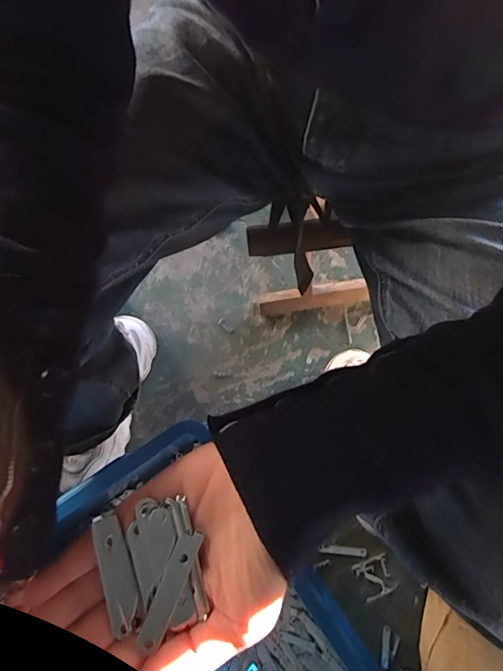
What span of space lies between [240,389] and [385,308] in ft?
1.26

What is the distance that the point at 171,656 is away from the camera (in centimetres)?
18.9

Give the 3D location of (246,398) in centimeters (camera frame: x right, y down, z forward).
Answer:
(-0.7, 9.6, 69.7)

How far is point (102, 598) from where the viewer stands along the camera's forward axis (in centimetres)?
19.7

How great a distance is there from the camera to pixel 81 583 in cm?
19.7

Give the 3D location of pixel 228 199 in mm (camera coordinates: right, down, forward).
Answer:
(-18, -109, 366)

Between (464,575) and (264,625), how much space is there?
0.12 metres

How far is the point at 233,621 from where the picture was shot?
0.621 feet

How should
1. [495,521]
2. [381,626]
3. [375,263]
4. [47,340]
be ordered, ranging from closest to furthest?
[47,340]
[495,521]
[375,263]
[381,626]

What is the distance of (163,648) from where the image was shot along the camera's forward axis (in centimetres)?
19.3

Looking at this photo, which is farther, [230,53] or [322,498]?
[230,53]

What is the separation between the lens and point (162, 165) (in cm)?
29.9

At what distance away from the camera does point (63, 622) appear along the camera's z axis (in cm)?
19.2

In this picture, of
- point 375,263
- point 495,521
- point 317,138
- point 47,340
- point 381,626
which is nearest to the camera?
point 47,340

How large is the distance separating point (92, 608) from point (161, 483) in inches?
2.28

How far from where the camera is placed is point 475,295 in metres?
0.30

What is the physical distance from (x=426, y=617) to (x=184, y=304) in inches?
22.31

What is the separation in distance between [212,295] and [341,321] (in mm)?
207

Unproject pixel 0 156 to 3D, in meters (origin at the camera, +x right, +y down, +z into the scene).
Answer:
(-0.110, -0.078, 0.201)

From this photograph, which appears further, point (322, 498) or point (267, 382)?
point (267, 382)

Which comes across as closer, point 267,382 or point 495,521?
point 495,521

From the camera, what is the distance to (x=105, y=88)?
0.736 feet

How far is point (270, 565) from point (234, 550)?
1.6cm
